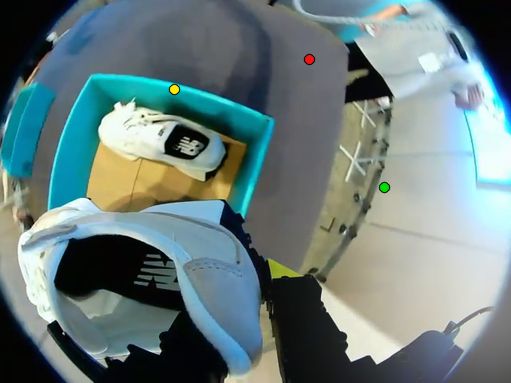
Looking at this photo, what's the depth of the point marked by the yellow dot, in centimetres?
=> Approximately 19.3cm.
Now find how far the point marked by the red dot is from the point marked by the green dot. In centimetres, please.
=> Approximately 145.5cm.
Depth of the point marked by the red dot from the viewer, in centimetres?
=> Approximately 39.4cm.
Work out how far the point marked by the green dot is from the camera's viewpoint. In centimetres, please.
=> Approximately 128.6cm.
